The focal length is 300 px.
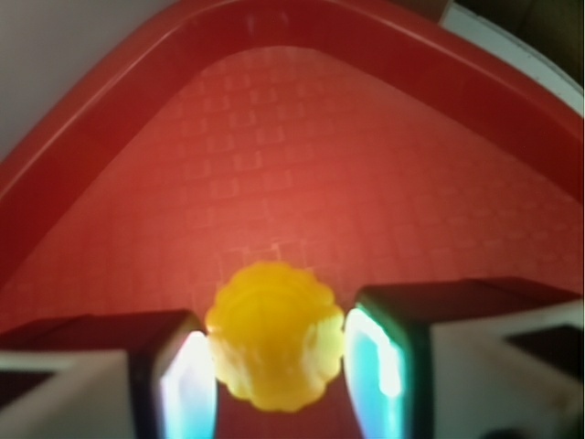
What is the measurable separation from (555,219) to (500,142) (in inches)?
1.18

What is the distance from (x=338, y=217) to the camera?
9.0 cm

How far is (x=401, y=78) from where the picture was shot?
100 millimetres

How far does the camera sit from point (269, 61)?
0.351ft

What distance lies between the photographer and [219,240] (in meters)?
0.089

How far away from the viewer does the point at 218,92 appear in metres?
0.104

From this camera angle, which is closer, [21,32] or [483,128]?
[21,32]

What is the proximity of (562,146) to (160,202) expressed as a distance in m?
0.126

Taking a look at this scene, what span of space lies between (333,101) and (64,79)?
3.42 inches

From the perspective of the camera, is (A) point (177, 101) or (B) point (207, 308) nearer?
(B) point (207, 308)

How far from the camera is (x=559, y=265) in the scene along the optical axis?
0.083m

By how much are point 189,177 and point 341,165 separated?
48mm

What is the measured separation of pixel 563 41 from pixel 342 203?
0.127m

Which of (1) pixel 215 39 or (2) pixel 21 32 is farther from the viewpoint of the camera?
(1) pixel 215 39

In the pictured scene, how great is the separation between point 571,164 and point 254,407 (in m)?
0.119

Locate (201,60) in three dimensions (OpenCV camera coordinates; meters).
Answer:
(-0.026, -0.056, 0.102)

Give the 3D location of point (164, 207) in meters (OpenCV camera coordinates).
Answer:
(-0.035, -0.005, 0.093)

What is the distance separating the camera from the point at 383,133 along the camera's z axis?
0.098m

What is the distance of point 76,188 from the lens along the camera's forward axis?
91 millimetres

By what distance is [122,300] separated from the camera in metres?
0.084

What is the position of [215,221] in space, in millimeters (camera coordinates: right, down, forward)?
(-19, -1, 91)
